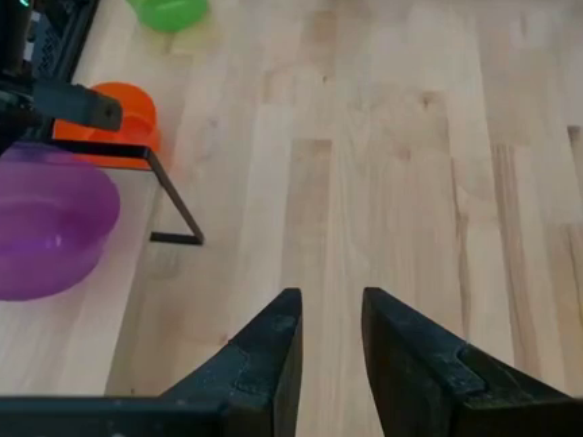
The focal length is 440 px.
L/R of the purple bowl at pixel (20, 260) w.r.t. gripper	Left.
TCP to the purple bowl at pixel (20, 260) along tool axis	13.7 cm.
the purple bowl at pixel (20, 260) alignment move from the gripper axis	17.2 cm to the left and 4.5 cm down.
